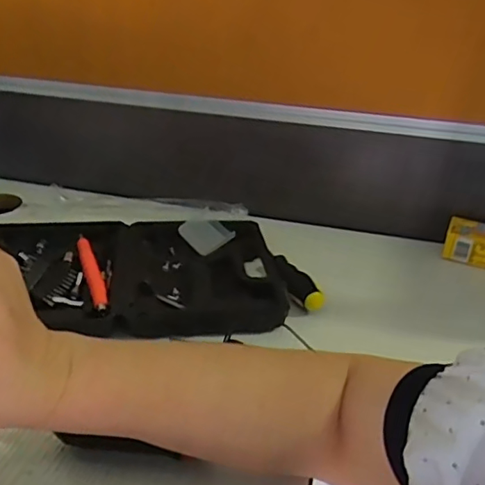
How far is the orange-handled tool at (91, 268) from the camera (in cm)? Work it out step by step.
Opposite edges: (80, 235), (104, 309)
Physical span across the line of sight ≈ 8.7 cm
Span in pixels = √((104 − 80)² + (309 − 235)²) = 78 px
Focal length ≈ 530 px
Depth = focal length × physical span / span in pixels = 530 × 8.7 / 78 = 59.1 cm
